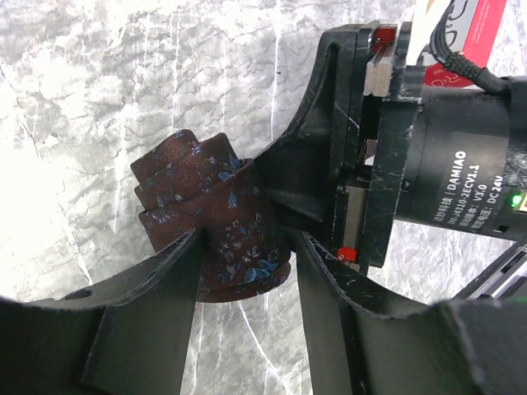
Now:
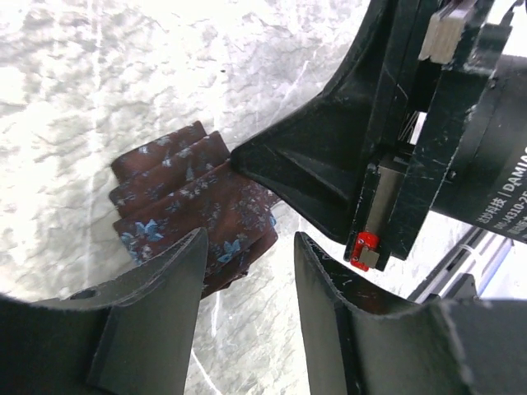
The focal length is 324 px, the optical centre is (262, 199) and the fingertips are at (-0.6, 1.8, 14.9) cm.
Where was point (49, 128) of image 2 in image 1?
[138, 124]
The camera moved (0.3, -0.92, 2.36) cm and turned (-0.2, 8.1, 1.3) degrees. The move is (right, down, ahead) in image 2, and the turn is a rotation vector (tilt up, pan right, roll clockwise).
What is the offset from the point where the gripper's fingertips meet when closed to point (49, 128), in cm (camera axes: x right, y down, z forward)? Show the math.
In image 1: (138, 124)
Lens distortion: small
With the camera's turn undone = (138, 124) rotated by (0.2, -8.1, -1.3) degrees = (80, 121)
Shift in x = 80 - 49 = 31 px
Pixels from centre = 80 - 262 = -182 px
Depth = (focal length * move right - pixels from centre * move ahead) / shift = (324 * 0.3 - (-182) * 2.36) / 31 = (97.2 - (-429.52)) / 31 = 526.72 / 31 = 17.0 cm
Right of the camera = (x - centre x) * depth / focal length = (49 - 262) * 17.0 / 324 = -11.2 cm
Down from the camera = (y - centre y) * depth / focal length = (128 - 199) * 17.0 / 324 = -3.7 cm
Offset = (right, down, depth) - fingertips = (-11.2, -3.7, 17.0) - (-0.6, 1.8, 14.9) = (-10.6, -5.5, 2.1) cm
Between the fingers? no
